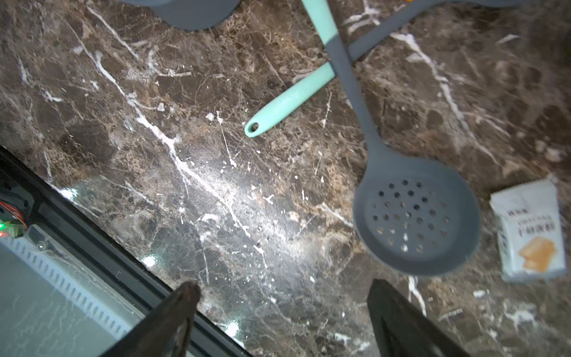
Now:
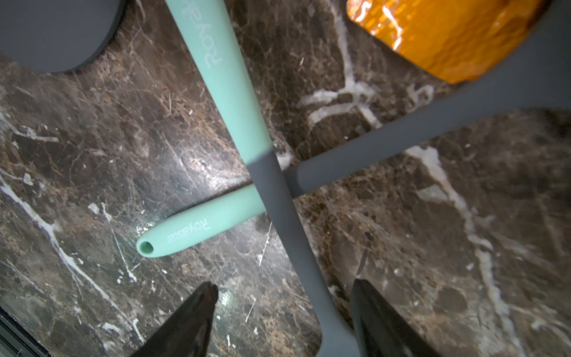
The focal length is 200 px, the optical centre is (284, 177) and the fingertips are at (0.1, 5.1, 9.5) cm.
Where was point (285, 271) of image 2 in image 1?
[340, 126]
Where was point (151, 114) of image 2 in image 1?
[258, 44]
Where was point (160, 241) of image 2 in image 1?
[264, 118]
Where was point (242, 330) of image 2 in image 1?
[312, 182]
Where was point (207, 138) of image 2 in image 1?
[292, 52]
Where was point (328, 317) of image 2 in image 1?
[376, 143]
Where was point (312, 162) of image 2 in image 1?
[356, 42]
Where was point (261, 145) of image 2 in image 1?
[333, 31]
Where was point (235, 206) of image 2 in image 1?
[315, 78]
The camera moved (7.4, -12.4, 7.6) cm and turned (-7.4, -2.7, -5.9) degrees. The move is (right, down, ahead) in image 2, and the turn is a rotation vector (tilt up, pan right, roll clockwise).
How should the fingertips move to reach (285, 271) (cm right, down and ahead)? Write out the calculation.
Match in image 1: (340, 126)
Lens distortion: small, but non-square pixels can throw off triangulation
Depth by eye ≈ 12.5 cm
Right of the camera ≈ 0.0 cm
Down from the camera ≈ 5.5 cm
Offset = (right, down, depth) − fingertips = (0.0, 5.5, 12.5) − (0.1, 5.1, 9.5) = (-0.1, 0.4, 3.0) cm
Between the fingers? no
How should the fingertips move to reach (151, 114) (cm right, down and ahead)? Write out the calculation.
Match in image 1: (258, 44)
Lens distortion: small
Corrected for the turn = (258, 44) rotated by (7.4, 2.7, 5.9) degrees = (282, 2)
Disparity in x = 282 − 151 = 131 px
Pixels from centre = 282 − 284 = -2 px
Depth = (focal length × move right − pixels from centre × move ahead) ÷ disparity = (200 × 7.4 − (-2) × 7.6) ÷ 131 = (1480 − (-15.2)) ÷ 131 = 1495.2 ÷ 131 = 11.4 cm
Right of the camera ≈ -7.6 cm
Down from the camera ≈ -3.4 cm
Offset = (right, down, depth) − fingertips = (-7.6, -3.4, 11.4) − (0.1, 5.1, 9.5) = (-7.7, -8.5, 1.9) cm
Between the fingers? no
